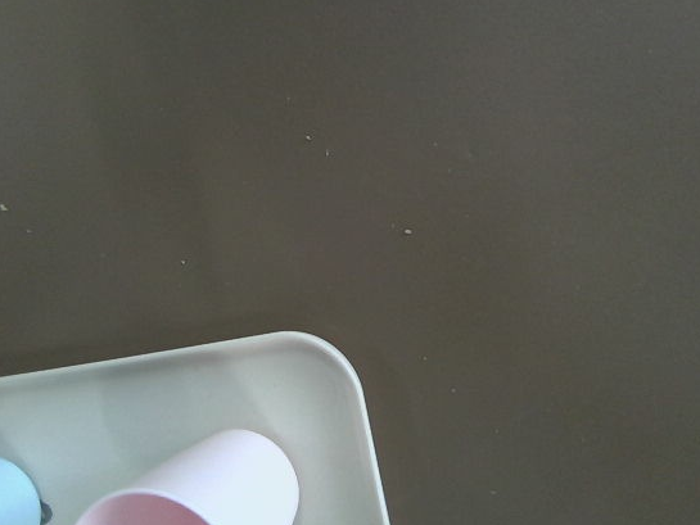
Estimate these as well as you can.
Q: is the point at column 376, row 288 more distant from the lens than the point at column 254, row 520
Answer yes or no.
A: Yes
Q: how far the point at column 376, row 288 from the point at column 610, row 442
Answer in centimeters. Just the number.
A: 11.8
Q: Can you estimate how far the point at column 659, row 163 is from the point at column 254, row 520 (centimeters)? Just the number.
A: 21.1
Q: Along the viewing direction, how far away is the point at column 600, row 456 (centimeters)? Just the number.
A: 25.5
